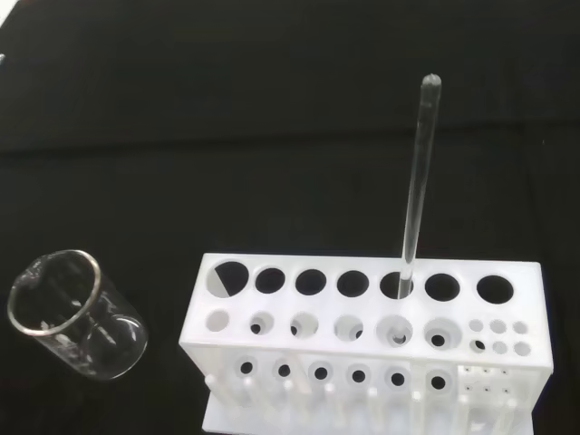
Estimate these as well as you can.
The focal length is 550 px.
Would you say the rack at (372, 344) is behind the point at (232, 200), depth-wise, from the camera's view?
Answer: no
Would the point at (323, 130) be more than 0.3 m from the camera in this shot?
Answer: yes
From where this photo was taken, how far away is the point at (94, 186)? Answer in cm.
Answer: 59 cm
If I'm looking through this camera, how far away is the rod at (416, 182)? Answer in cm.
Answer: 29 cm
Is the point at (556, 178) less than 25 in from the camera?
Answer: yes
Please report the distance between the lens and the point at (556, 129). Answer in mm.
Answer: 530 mm
